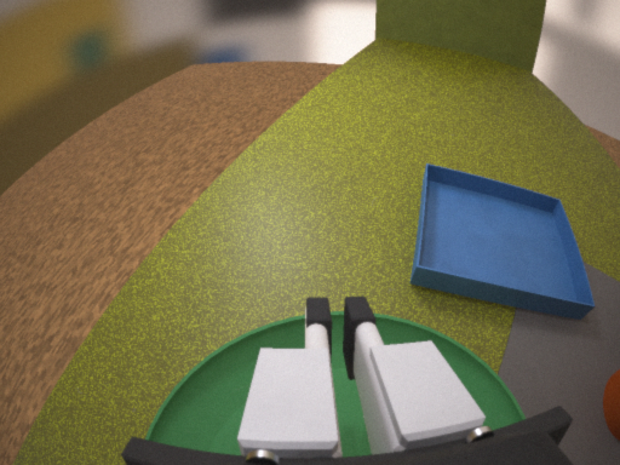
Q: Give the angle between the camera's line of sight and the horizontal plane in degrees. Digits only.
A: 46
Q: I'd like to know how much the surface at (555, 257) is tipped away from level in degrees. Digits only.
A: 0
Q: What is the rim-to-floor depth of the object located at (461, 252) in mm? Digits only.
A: 21
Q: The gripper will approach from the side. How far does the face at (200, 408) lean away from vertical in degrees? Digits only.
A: 68
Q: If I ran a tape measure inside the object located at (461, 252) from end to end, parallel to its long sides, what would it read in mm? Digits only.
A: 174
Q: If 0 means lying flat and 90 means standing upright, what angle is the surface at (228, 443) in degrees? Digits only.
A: 0
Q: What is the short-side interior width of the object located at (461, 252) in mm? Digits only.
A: 148
